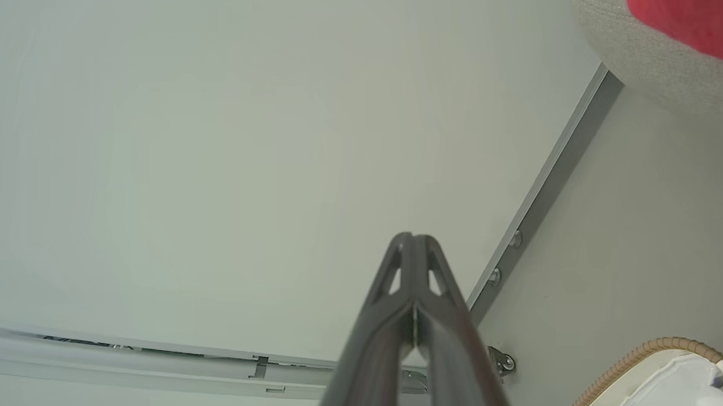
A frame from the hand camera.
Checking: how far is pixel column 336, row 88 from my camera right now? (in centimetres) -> 60.3 centimetres.
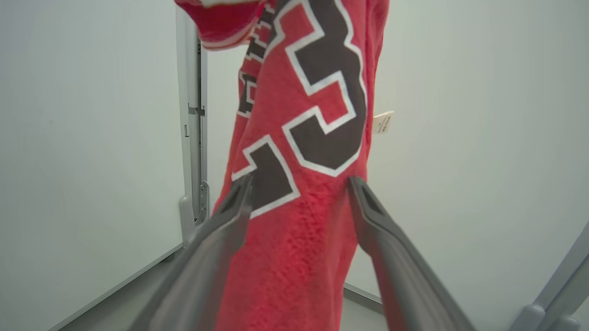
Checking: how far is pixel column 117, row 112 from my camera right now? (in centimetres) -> 47.9 centimetres.
